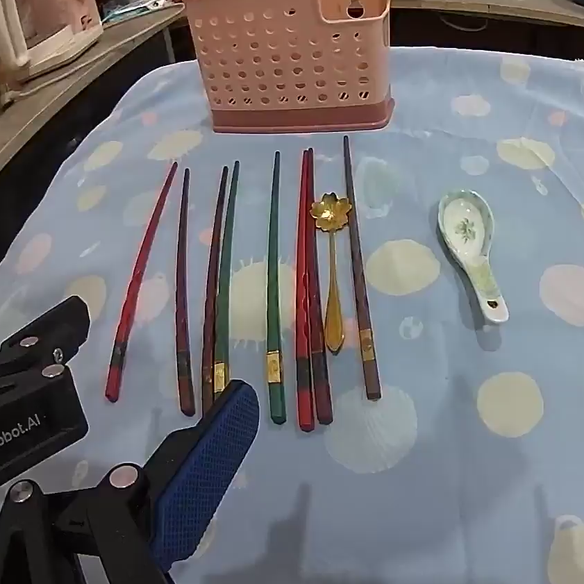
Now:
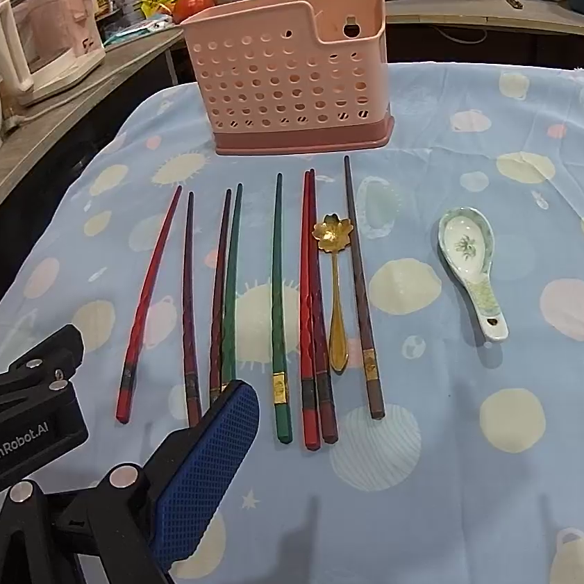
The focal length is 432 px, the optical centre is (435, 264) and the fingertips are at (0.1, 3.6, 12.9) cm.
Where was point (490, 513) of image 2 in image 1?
[487, 498]
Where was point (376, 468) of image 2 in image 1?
[371, 449]
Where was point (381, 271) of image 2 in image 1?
[379, 251]
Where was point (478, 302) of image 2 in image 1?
[478, 284]
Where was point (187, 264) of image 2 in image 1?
[182, 241]
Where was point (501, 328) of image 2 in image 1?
[501, 310]
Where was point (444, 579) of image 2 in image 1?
[440, 564]
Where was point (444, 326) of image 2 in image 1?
[442, 307]
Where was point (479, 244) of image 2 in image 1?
[478, 227]
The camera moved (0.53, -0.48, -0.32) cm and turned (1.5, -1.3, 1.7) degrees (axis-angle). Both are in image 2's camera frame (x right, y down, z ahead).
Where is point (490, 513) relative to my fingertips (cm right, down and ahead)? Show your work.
Match in image 1: (487, 498)
Lens distortion: large, but it has little effect on this depth
With the camera's turn undone = (487, 498) rotated by (-1.5, 1.3, -1.7) degrees = (505, 512)
Disparity in x = 505 - 490 = 15 px
Pixels from centre = 505 - 435 = 70 px
Depth = (focal length · move right - pixels from centre · move ahead) / disparity = (432 · 0.53 - 70 · (-0.32)) / 15 = (228.96 - (-22.4)) / 15 = 251.36 / 15 = 16.8 cm
Right of the camera ≈ 2.4 cm
Down from the camera ≈ 11.1 cm
From the fingertips = (right, down, depth) - fingertips = (2.4, 11.1, 16.8) - (0.1, 3.6, 12.9) = (2.3, 7.5, 3.9) cm
Would closing now pinch that exact spot? no
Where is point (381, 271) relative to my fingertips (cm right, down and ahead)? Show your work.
Match in image 1: (379, 251)
Lens distortion: small
With the camera's turn undone = (379, 251) rotated by (-1.5, 1.3, -1.7) degrees = (389, 264)
Disparity in x = 389 - 381 = 8 px, too small to triangulate
Depth by eye ≈ 28.3 cm
Right of the camera = (x - centre x) · depth / focal length = (381 - 435) · 28.3 / 432 = -3.5 cm
Down from the camera = (y - centre y) · depth / focal length = (271 - 264) · 28.3 / 432 = 0.5 cm
From the fingertips = (right, down, depth) - fingertips = (-3.5, 0.5, 28.3) - (0.1, 3.6, 12.9) = (-3.6, -3.1, 15.4) cm
Would closing now pinch that exact spot? no
